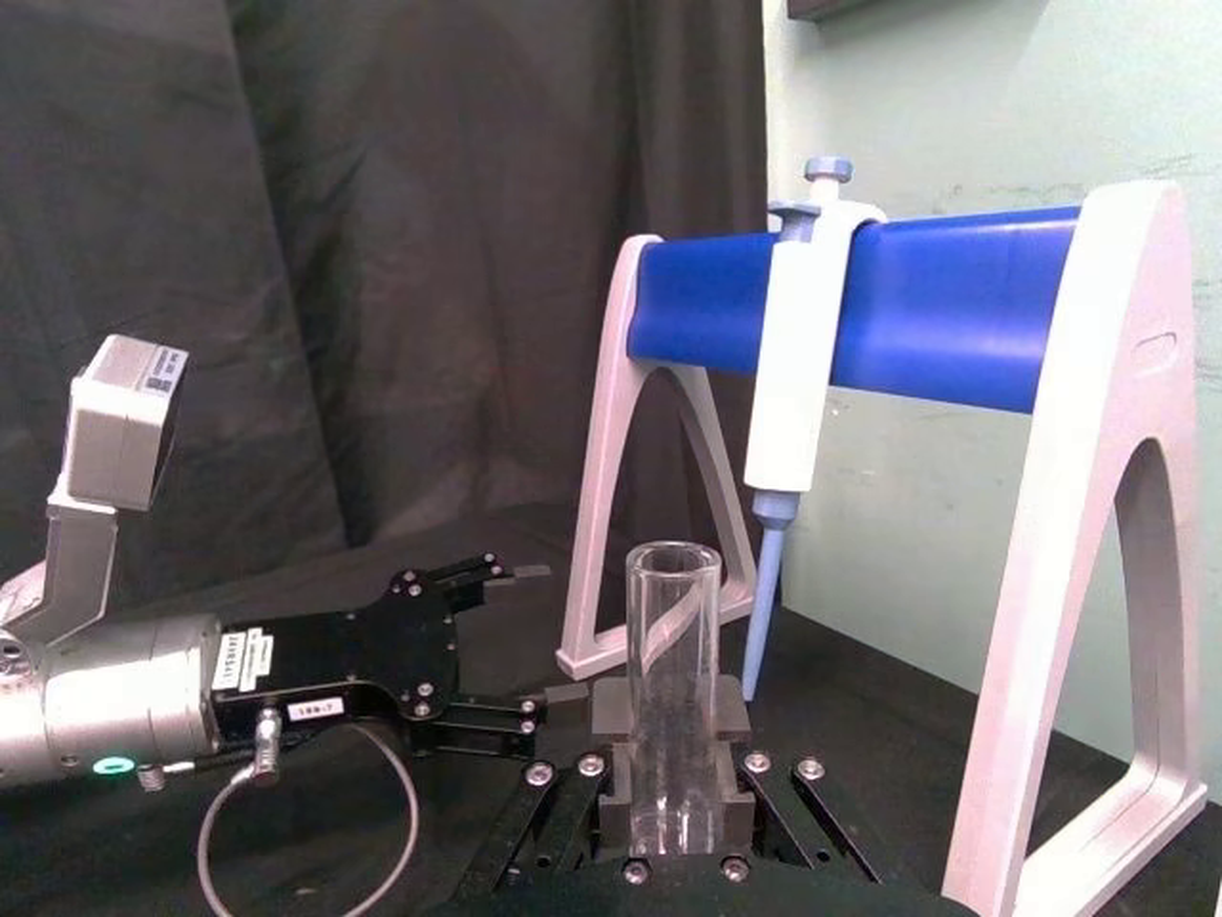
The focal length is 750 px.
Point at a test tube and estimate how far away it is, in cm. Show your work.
Location: (655, 660)
Endpoints: (631, 698), (715, 697)
Size in the image = sqrt((715 - 631)**2 + (698 - 697)**2) = 84 px
Actual size ~ 1.6 cm
Distance = focal length * actual size / size in the image = 750 * 1.6 / 84 = 14.3 cm
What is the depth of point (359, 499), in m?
0.76
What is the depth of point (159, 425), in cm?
21.9
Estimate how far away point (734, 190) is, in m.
0.80
